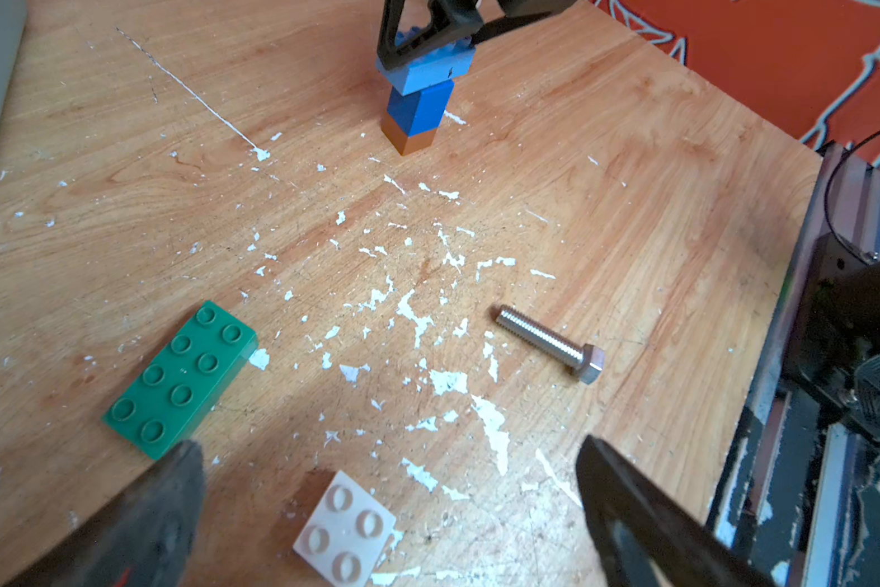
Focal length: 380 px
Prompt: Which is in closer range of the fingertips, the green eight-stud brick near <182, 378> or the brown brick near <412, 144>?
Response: the green eight-stud brick

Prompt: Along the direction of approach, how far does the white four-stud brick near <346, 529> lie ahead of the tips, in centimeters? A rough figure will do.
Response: about 3 centimetres

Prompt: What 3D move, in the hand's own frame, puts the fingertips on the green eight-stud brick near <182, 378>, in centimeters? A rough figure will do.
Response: left by 10 centimetres, down by 4 centimetres and forward by 7 centimetres

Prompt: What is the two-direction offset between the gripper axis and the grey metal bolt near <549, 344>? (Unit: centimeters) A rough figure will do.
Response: right by 10 centimetres and down by 7 centimetres

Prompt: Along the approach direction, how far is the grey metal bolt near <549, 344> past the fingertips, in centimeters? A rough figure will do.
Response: about 12 centimetres

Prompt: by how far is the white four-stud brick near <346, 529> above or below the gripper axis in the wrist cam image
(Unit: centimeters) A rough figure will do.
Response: down by 8 centimetres

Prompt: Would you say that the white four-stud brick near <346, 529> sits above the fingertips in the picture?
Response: no

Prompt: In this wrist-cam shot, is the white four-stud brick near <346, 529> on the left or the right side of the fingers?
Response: left

